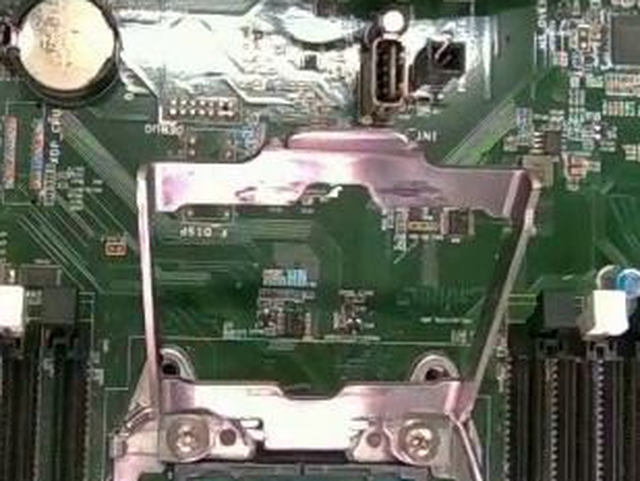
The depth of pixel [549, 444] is 0.174 m.
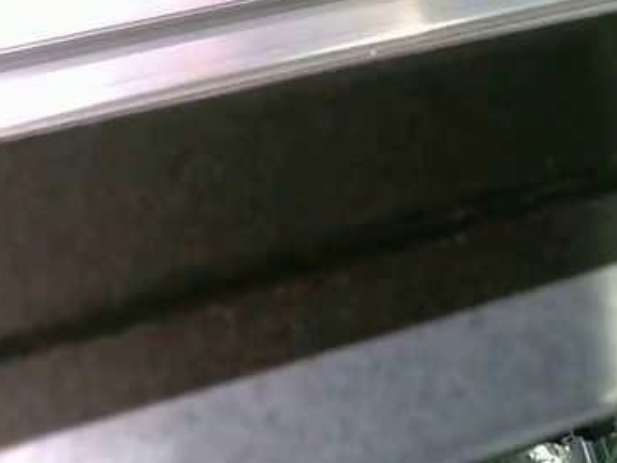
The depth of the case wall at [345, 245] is 0.029 m.
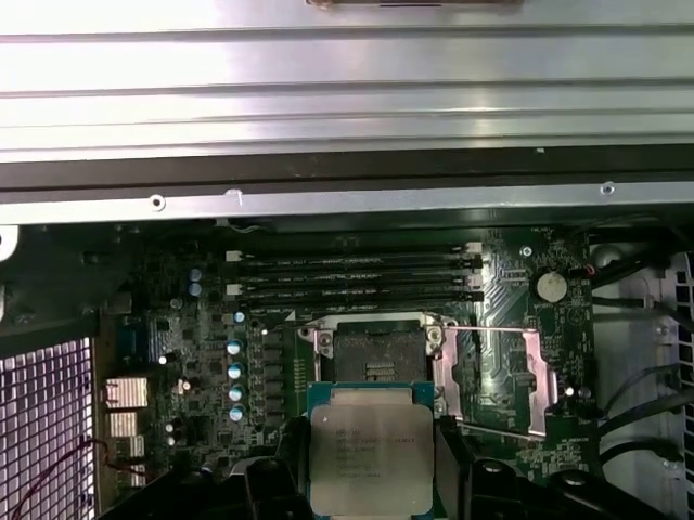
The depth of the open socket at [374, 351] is 0.277 m.
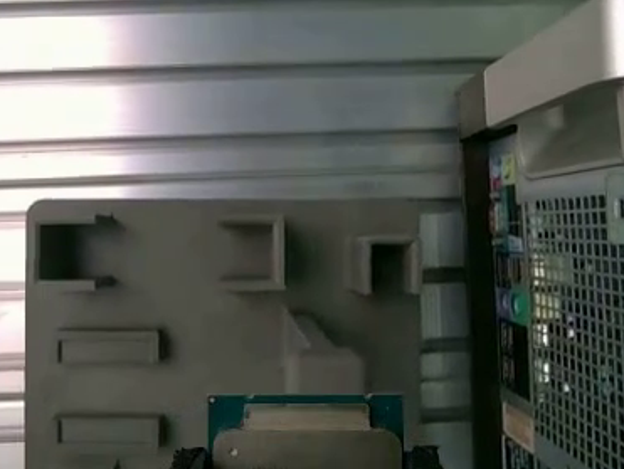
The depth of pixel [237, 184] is 0.374 m.
